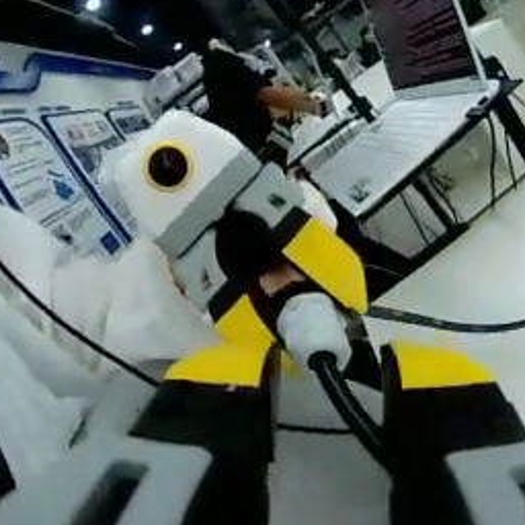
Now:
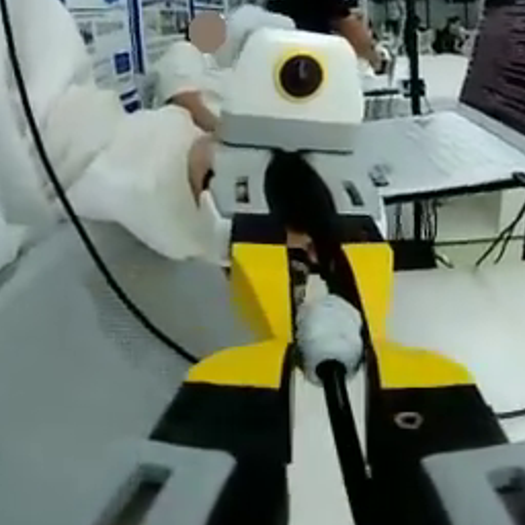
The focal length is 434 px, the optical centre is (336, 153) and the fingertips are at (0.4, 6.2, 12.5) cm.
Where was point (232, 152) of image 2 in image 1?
[189, 257]
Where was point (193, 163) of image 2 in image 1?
[175, 280]
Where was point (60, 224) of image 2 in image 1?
[109, 383]
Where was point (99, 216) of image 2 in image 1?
[138, 359]
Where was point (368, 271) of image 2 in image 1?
[316, 256]
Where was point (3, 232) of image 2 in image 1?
[58, 407]
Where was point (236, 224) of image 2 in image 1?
[212, 309]
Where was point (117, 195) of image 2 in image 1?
[139, 335]
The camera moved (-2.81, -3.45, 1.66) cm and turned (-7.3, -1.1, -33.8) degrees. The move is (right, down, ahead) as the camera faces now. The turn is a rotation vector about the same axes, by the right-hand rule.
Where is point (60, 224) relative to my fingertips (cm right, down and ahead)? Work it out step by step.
In image 1: (109, 383)
Lens distortion: large, but it has little effect on this depth
Without the rotation = (109, 383) rotated by (7.3, 1.1, 33.8) degrees = (57, 166)
Shift in y = 166 - 224 = -58 px
Pixels from centre = 166 - 153 = 13 px
Depth = (focal length * move down - pixels from centre * move ahead) / shift = (434 * (-3.45) - 13 * 1.66) / (-58) = (-1497.3 - 21.58) / (-58) = -1518.88 / (-58) = 26.2 cm
Right of the camera: about -19.8 cm
Down from the camera: about 5.1 cm
Offset = (right, down, depth) - fingertips = (-19.8, 5.1, 26.2) - (0.4, 6.2, 12.5) = (-20.2, -1.1, 13.7) cm
Between the fingers? no
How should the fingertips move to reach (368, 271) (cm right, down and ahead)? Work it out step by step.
In image 1: (316, 256)
Lens distortion: small
Without the rotation = (316, 256) rotated by (7.3, 1.1, 33.8) degrees = (287, 177)
Shift in y = 177 - 271 = -94 px
Pixels from centre = 177 - 153 = 24 px
Depth = (focal length * move down - pixels from centre * move ahead) / shift = (434 * (-3.45) - 24 * 1.66) / (-94) = (-1497.3 - 39.84) / (-94) = -1537.14 / (-94) = 16.4 cm
Right of the camera = (x - centre x) * depth / focal length = (368 - 336) * 16.4 / 434 = 1.2 cm
Down from the camera = (y - centre y) * depth / focal length = (271 - 153) * 16.4 / 434 = 4.5 cm
Offset = (right, down, depth) - fingertips = (1.2, 4.5, 16.4) - (0.4, 6.2, 12.5) = (0.8, -1.7, 3.9) cm
Between the fingers? no
